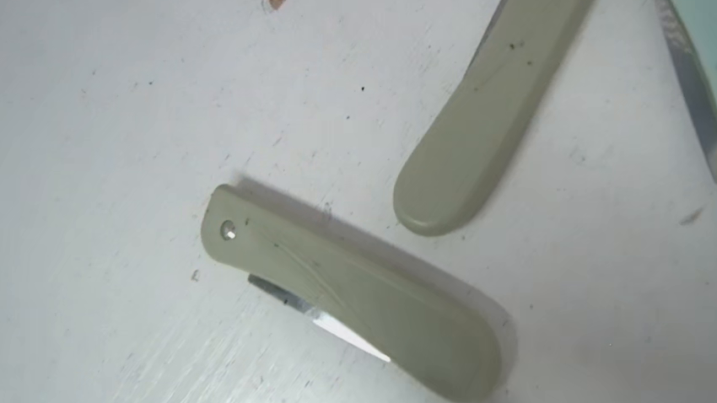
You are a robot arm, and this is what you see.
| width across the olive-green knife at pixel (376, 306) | 2 centimeters. |
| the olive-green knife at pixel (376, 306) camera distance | 16 centimeters. |
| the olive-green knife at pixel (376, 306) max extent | 10 centimeters. |
